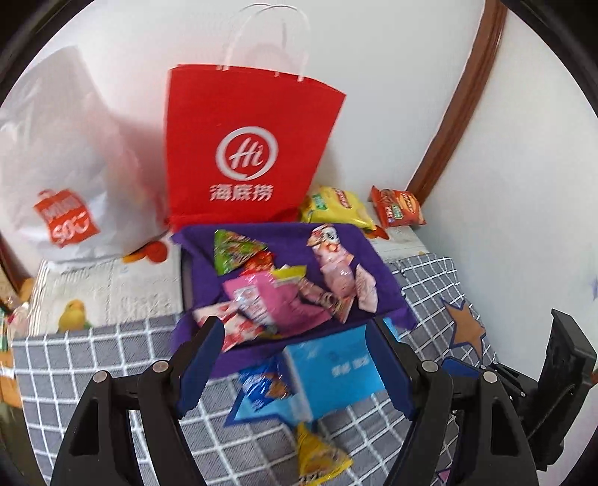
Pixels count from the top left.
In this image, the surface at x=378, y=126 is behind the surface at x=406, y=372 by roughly 39.7 cm.
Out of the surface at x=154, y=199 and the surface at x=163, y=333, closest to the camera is the surface at x=163, y=333.
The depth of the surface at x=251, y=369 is 24.0 cm.
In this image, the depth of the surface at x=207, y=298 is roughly 29.0 cm.
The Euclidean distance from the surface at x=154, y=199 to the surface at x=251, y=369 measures 28.9 cm.
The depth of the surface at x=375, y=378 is 23.0 cm.
